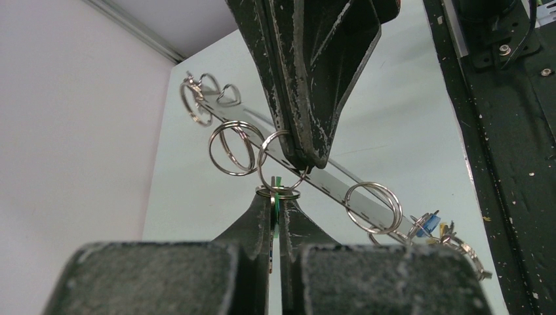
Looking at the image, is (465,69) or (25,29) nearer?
(465,69)

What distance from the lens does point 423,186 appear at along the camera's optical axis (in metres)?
0.38

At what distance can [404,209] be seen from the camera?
1.275ft

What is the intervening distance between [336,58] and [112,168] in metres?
0.70

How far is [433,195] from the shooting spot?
0.37 m

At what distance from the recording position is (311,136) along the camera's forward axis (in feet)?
0.34

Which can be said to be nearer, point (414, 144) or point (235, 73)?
point (414, 144)

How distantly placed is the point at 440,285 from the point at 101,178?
762mm

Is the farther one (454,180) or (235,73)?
(235,73)

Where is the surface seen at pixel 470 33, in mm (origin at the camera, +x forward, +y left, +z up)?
(403, -275, 180)

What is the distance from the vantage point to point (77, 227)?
593mm

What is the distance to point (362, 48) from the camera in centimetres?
13.3

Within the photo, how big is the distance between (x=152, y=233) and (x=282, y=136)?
67.9 cm

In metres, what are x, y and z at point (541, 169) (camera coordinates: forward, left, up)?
(0.317, -0.297, -0.013)

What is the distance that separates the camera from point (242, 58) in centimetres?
70.2

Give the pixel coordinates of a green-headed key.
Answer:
(277,185)

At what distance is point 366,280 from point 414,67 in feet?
1.60

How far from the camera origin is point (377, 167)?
427 mm
